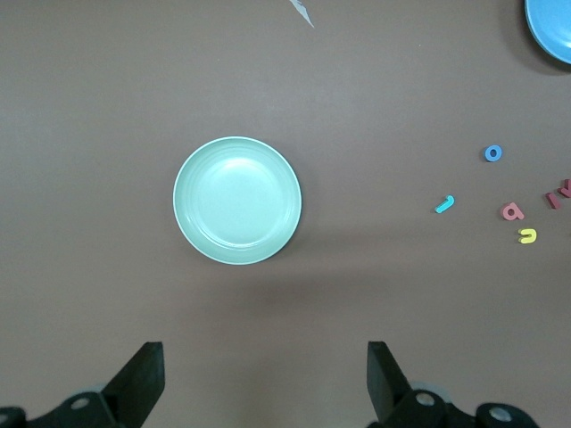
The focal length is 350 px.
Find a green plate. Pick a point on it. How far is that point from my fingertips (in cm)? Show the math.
Where the fingertips would meet: pixel (266, 348), depth: about 16.4 cm
Green plate: pixel (236, 199), depth: about 54.7 cm
Ahead = object depth - fingertip depth = 54.7 - 16.4 = 38.3 cm
Right of the fingertips: about -7.1 cm
Down from the fingertips: about -9.2 cm
Total distance = sqrt(ahead^2 + right^2 + down^2) = sqrt(38.3^2 + (-7.1)^2 + (-9.2)^2) = 40.0 cm
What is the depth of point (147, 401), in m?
0.134
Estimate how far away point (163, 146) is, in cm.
54.3
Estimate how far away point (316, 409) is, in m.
0.610
